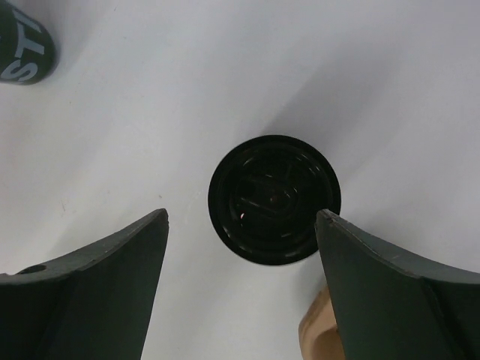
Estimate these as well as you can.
(1) To crop this photo so the lidless black cup stays in but the black round lid is cut off, which side should I trim from, right or left?
Solution: right
(2) Suppose the lidless black cup and the black round lid swapped positions. From the camera's view, which side of the lidless black cup would the black round lid sit on, left or right?
Solution: left
(3) If pixel rows were numbered from the bottom of the photo upward, which of the lidless black cup or the black round lid would sit on a higher-numbered row?
Solution: the lidless black cup
